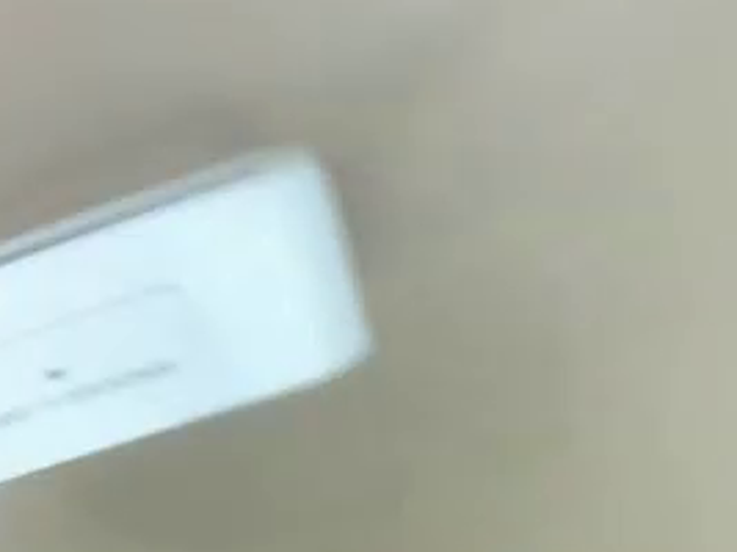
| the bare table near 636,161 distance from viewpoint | 29.0 cm |
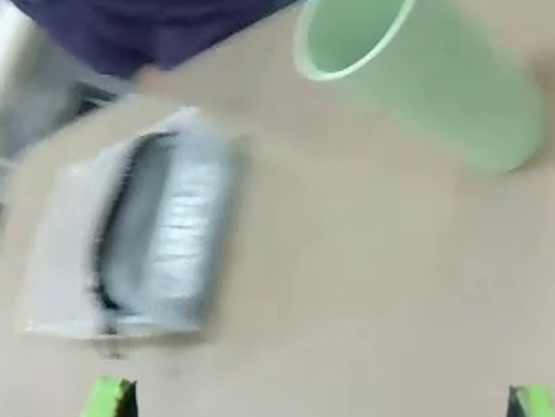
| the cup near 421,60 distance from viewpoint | 33.9 cm |
